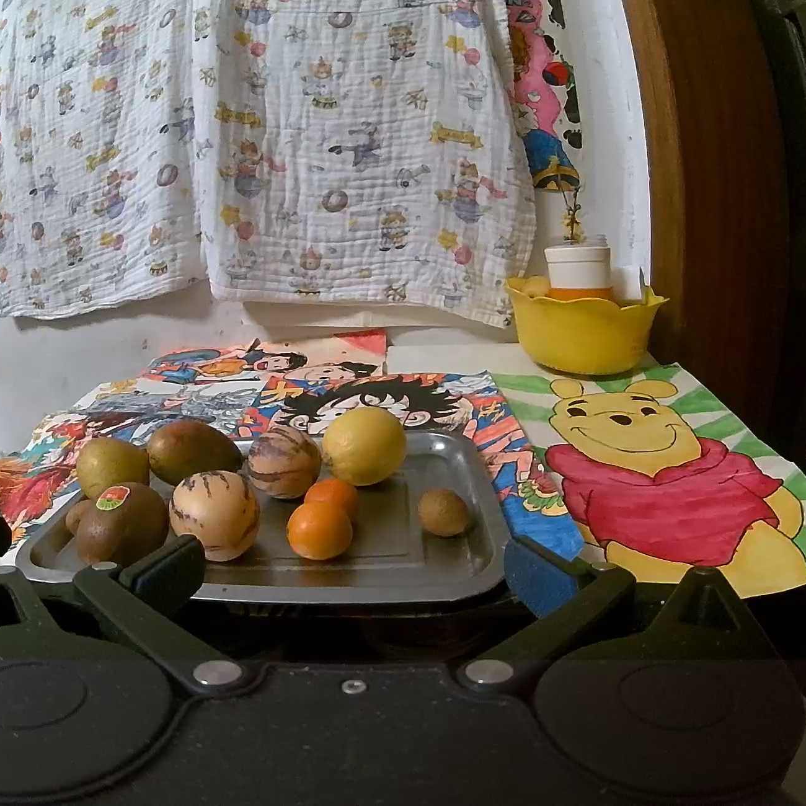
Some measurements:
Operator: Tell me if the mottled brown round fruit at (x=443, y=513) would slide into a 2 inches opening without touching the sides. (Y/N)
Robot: Y.
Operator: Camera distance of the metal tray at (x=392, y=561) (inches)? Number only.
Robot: 9.9
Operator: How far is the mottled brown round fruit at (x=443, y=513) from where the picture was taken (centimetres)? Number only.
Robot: 25.4
